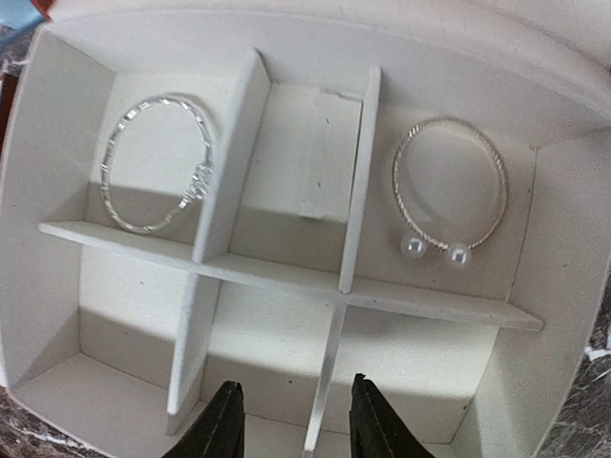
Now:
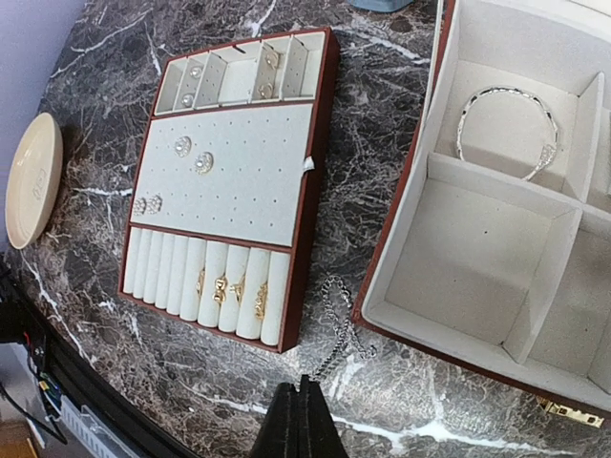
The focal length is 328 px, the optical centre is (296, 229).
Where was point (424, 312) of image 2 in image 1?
[114, 360]
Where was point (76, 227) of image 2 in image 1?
out of view
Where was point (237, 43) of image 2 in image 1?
out of view
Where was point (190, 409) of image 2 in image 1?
[16, 440]
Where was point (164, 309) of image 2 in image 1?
out of view
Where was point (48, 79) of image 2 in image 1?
out of view
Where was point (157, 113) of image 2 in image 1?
out of view
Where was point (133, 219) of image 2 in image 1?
out of view
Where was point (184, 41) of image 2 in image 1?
out of view
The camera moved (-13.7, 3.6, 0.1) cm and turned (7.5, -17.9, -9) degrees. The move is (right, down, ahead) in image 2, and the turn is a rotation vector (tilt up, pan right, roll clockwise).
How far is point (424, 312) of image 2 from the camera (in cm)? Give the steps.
Match in image 1: (114, 360)
Lens distortion: too large to triangulate
Depth ~ 17.3 cm
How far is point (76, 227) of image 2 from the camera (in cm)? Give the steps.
Match in image 1: out of view, so can't triangulate
Depth ~ 31.8 cm
